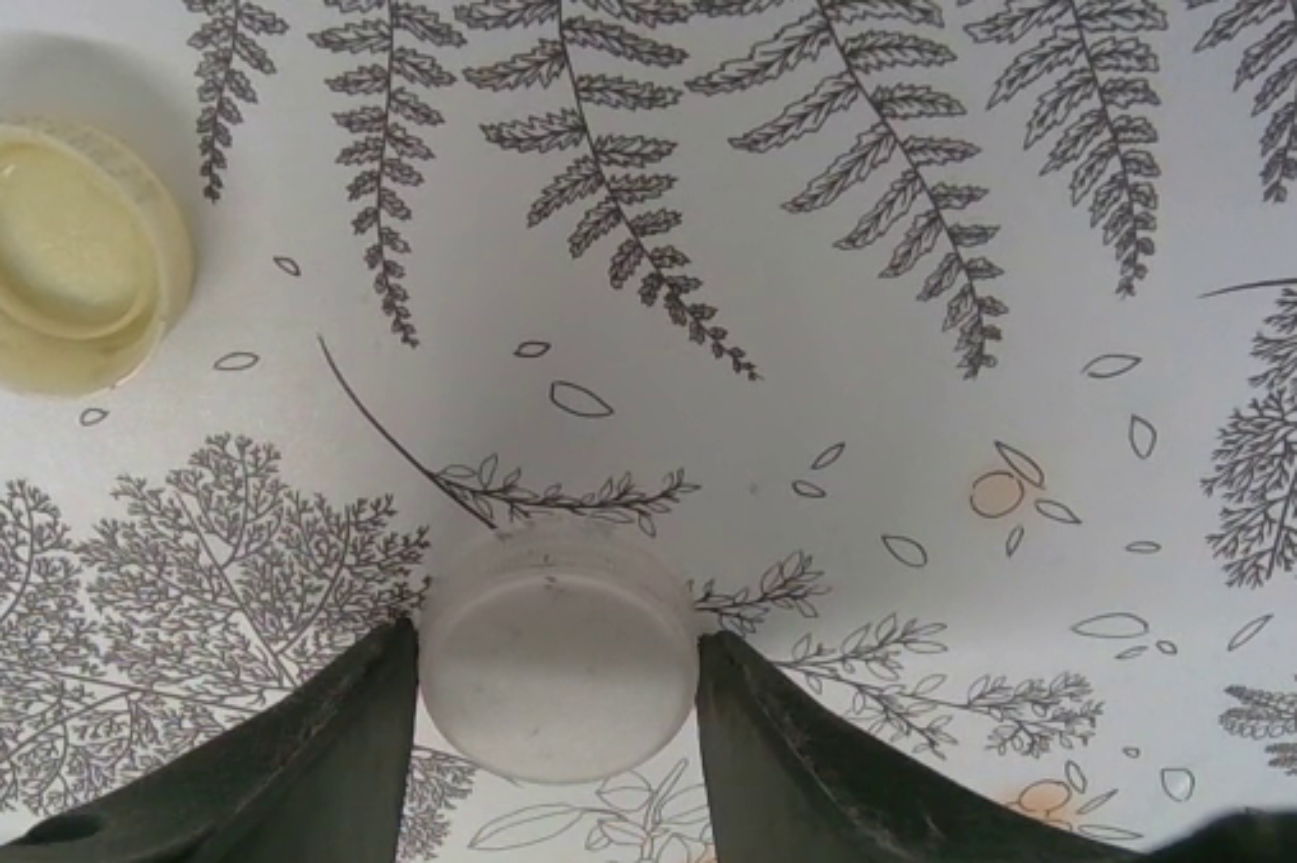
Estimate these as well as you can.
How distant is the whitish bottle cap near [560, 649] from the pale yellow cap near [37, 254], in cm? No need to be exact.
I'd say 8cm.

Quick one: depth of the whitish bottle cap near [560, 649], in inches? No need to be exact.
It's about 5in away.

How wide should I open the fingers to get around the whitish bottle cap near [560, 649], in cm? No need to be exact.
My estimate is 4cm.

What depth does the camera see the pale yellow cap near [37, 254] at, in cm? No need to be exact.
12cm, roughly.

